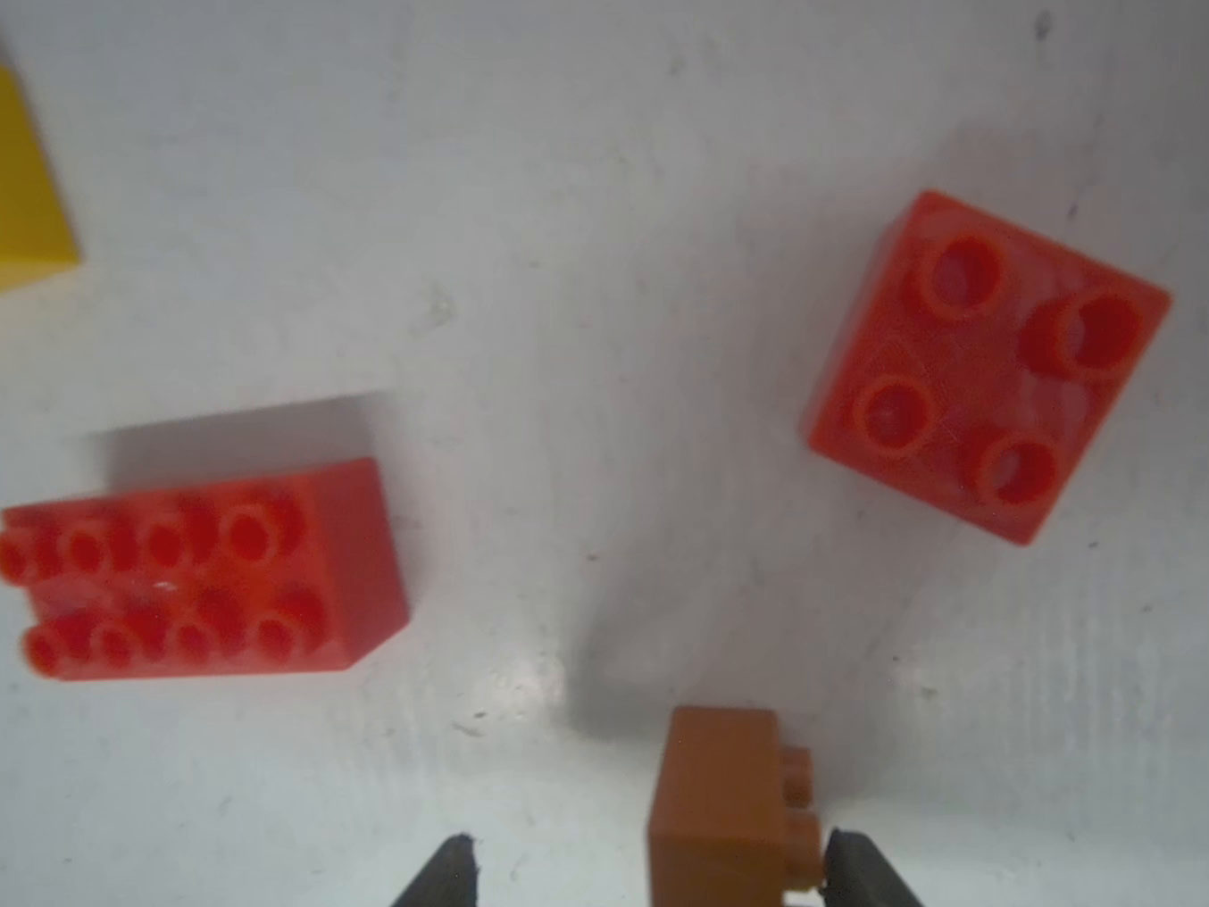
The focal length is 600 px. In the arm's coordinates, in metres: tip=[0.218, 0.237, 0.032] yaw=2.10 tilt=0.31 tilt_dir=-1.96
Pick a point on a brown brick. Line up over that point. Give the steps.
Brown brick: pixel (718, 870)
Spot straight below the gripper: (638, 857)
Offset right in the picture: about 0.013 m
Offset up in the picture: about 0.008 m (as if seen from straight overhead; perspective puts the point's pixel below the landing spot)
Picture right, in the arm's axes = (cos(yaw), sin(yaw)) = (cos(2.10), sin(2.10)) = (-0.505, 0.863)
Picture up, in the arm's axes = (-sin(yaw), cos(yaw)) = (-0.863, -0.505)
Move = offset right * picture right + offset up * picture up = 0.013 * (-0.505, 0.863) + 0.008 * (-0.863, -0.505) = (-0.013, 0.007) m
Target = tip + move = (0.218, 0.237) + (-0.013, 0.007) = (0.205, 0.244) m
Distance to move = sqrt((-0.013)^2 + 0.007^2) = 0.015 m
Lined up already (within 0.02 m)? 0.015 < 0.02, so yes
